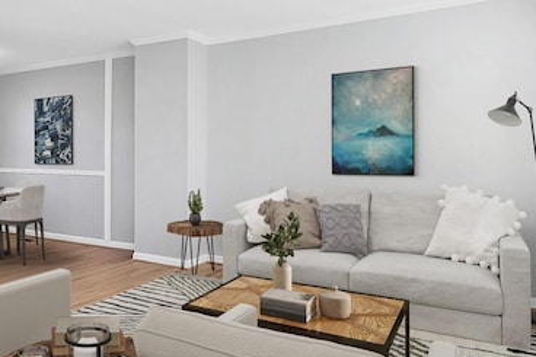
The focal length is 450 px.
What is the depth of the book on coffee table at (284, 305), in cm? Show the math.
Endpoints: (259, 299), (314, 309)
True size: about 27.8 cm
Size in the image = sqrt((314 - 259)^2 + (309 - 299)^2) = 56 px
Depth = focal length * true size / size in the image = 450 * 27.8 / 56 = 223.4 cm
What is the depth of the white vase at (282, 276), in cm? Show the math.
Endpoints: (285, 261), (285, 290)
True size: about 16.3 cm
Size in the image = 290 - 261 = 29 px
Depth = focal length * true size / size in the image = 450 * 16.3 / 29 = 252.9 cm
